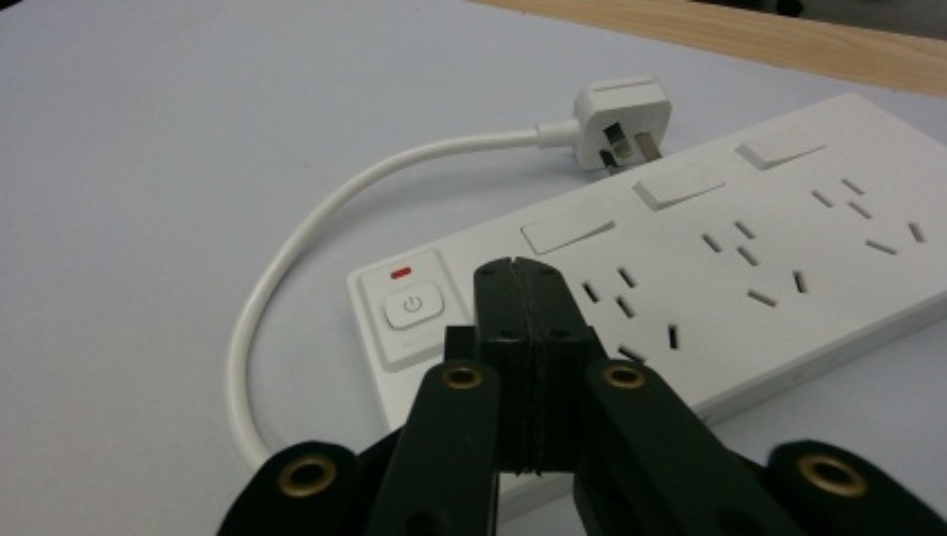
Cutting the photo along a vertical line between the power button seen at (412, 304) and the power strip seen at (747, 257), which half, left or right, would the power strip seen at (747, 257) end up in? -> right
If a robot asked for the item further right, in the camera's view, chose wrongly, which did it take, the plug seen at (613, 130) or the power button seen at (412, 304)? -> the power button
